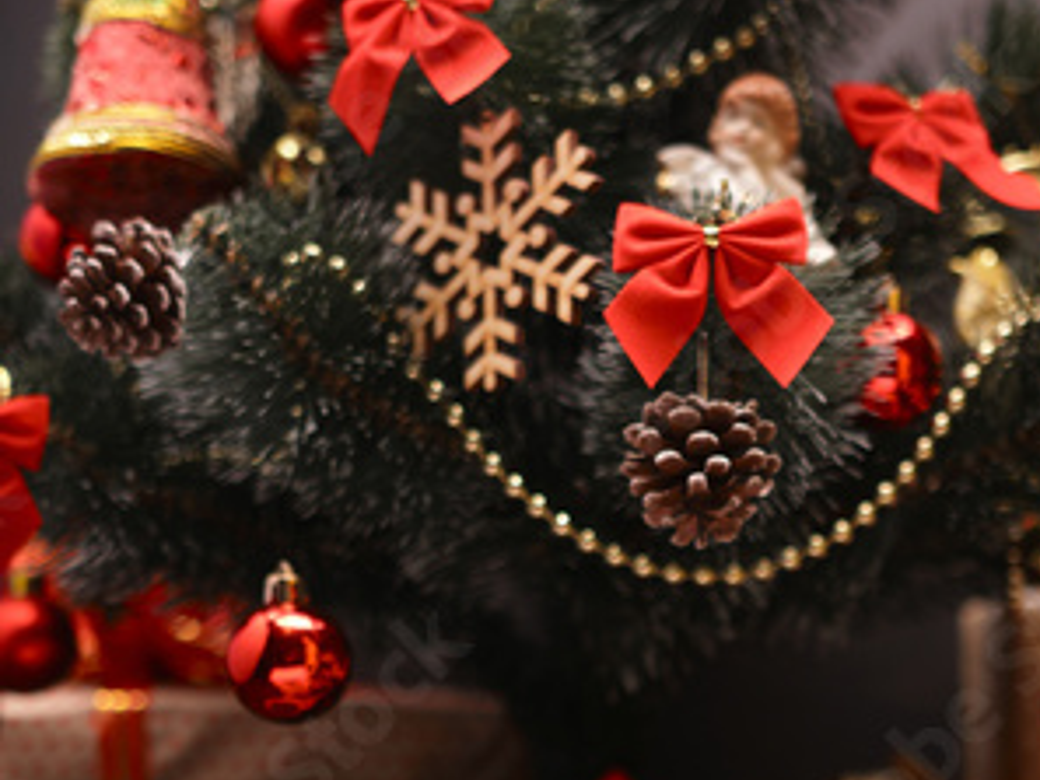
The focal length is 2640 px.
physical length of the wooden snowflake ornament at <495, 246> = 9 centimeters
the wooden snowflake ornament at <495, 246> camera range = 86 centimeters
